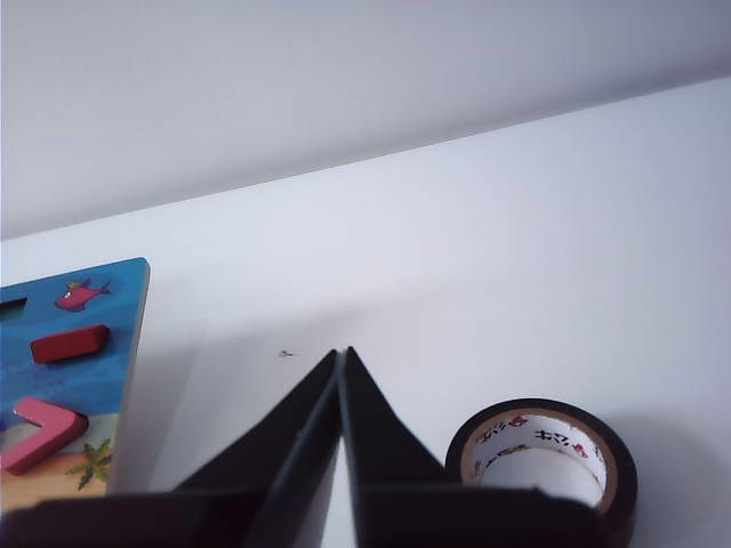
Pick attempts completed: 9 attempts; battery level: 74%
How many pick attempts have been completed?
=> 9 pick attempts have been completed.
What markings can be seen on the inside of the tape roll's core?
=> Red and black printed characters on white
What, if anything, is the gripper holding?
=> The gripper isn't holding anything.
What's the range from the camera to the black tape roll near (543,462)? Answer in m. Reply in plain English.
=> The depth at the black tape roll near (543,462) is 0.213 m.
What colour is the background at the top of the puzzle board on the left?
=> Blue
